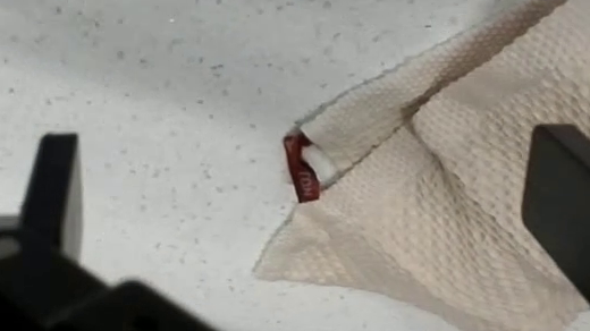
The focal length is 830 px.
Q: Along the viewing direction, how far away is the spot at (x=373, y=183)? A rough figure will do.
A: I'd estimate 37 centimeters.
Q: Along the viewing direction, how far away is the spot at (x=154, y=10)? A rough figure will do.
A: I'd estimate 30 centimeters.
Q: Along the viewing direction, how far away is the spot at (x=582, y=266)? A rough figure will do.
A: I'd estimate 16 centimeters.
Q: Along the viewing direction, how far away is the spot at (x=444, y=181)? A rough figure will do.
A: I'd estimate 36 centimeters.
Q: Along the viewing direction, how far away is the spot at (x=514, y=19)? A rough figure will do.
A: I'd estimate 33 centimeters.
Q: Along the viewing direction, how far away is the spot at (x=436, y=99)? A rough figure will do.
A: I'd estimate 34 centimeters.
